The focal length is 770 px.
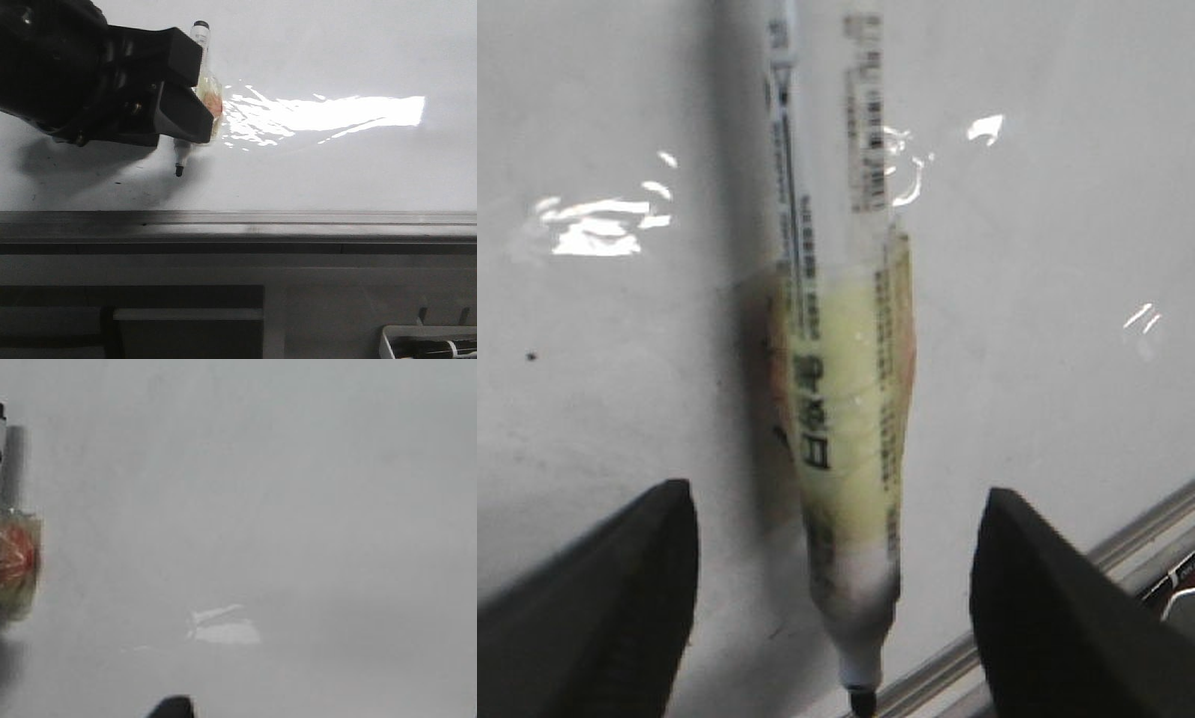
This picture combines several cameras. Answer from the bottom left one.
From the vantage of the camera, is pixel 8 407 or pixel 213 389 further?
pixel 8 407

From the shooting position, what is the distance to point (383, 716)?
29.2cm

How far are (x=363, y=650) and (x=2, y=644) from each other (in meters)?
0.19

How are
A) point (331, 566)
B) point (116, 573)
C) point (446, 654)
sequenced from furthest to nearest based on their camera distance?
1. point (116, 573)
2. point (331, 566)
3. point (446, 654)

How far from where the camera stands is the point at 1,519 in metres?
0.39

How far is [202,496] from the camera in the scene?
1.115 ft

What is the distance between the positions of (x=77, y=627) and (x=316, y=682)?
126 millimetres

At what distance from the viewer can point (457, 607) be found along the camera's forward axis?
27.7cm

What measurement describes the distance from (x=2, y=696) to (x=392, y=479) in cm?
22.6

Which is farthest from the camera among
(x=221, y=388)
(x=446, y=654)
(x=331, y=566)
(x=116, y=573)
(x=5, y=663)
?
(x=5, y=663)

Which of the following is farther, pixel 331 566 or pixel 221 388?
pixel 221 388

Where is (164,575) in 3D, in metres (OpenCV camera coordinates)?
(-0.032, 0.016, 0.350)

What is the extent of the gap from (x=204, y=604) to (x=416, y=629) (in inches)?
3.84

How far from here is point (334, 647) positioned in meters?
0.30

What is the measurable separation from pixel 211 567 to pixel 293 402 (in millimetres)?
79

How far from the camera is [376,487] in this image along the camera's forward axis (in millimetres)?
295

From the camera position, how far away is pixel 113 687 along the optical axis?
0.36 meters

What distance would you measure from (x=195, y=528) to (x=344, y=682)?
0.09 meters

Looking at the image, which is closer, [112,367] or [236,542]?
[236,542]

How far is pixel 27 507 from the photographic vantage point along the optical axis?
1.287 ft

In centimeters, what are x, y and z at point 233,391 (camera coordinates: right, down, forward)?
(-0.2, -6.3, 33.1)

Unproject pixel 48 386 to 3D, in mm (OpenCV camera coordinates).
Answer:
(-90, -73, 387)

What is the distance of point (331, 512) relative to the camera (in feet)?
1.00
